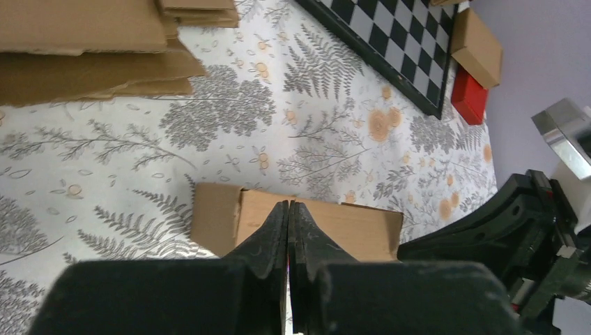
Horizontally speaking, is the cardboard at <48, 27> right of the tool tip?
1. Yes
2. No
2
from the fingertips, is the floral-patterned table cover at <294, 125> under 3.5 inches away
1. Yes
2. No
2
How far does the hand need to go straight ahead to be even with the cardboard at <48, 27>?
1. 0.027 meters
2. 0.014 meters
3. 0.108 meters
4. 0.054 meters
3
